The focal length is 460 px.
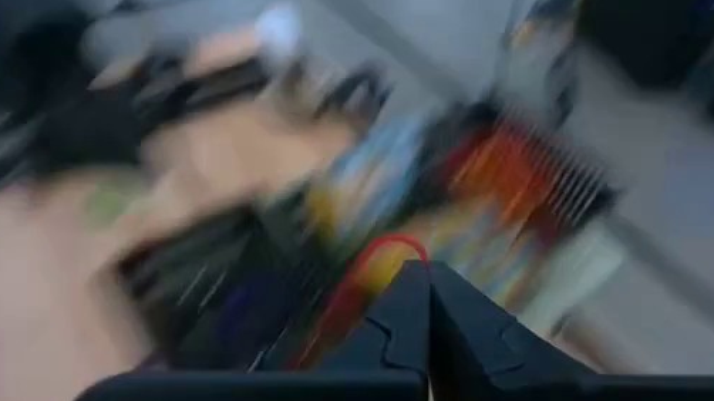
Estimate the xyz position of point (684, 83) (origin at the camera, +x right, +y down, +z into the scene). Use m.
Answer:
(1.663, -0.595, 2.211)

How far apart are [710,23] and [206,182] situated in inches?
93.43

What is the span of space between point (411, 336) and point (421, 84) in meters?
2.178

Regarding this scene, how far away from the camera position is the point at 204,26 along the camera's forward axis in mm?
2421

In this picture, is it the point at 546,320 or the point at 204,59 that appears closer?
the point at 546,320

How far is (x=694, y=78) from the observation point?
87.58 inches

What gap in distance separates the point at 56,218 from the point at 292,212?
1.312 ft

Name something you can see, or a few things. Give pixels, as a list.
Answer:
- red band (380, 258)

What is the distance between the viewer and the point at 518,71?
7.348 ft

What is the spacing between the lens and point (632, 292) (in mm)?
1454

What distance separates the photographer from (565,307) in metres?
0.338

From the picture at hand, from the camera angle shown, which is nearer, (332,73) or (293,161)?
(293,161)

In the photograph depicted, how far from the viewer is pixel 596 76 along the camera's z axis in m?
2.236

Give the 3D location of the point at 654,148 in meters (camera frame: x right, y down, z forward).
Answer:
(1.288, -0.224, 1.896)

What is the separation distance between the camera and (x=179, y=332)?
0.313m

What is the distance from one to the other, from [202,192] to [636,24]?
228.1 centimetres

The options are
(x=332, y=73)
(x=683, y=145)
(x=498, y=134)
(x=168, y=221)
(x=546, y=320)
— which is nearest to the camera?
(x=546, y=320)

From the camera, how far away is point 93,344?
474mm
